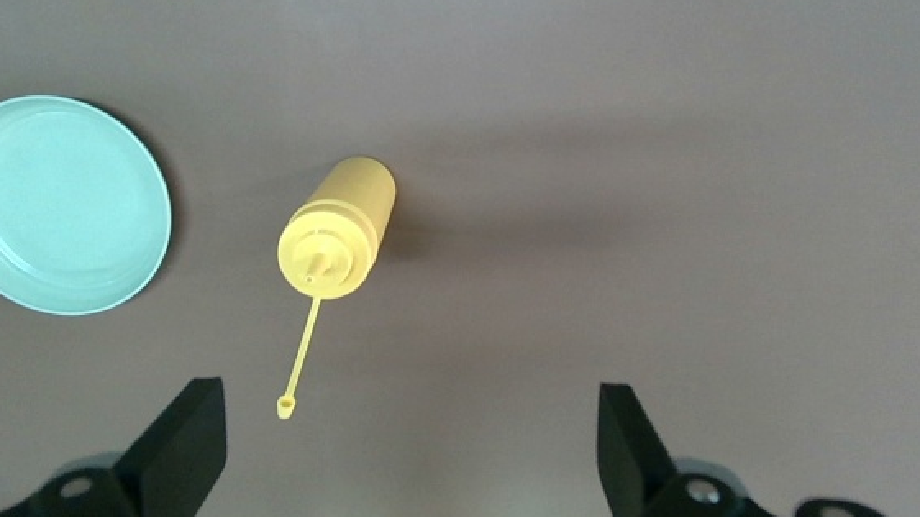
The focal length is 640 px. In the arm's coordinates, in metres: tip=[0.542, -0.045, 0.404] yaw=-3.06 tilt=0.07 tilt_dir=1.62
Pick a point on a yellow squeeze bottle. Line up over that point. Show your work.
Yellow squeeze bottle: at (333, 235)
Spot straight below the gripper: (444, 146)
Error right in the picture ≈ -0.069 m
Error up in the picture ≈ -0.030 m
Picture right, in the arm's axes = (cos(yaw), sin(yaw)) = (cos(-3.06), sin(-3.06)) = (-0.997, -0.082)
Picture up, in the arm's axes = (-sin(yaw), cos(yaw)) = (0.082, -0.997)
Move = error right · picture right + error up · picture up = -0.069 · (-0.997, -0.082) + (-0.030) · (0.082, -0.997) = (0.066, 0.036) m
Goal = tip + move = (0.542, -0.045) + (0.066, 0.036) = (0.608, -0.009) m
Distance to move = √(0.066² + 0.036²) = 0.075 m
Lined up already (within 0.02 m)? 0.075 ≥ 0.02, so no
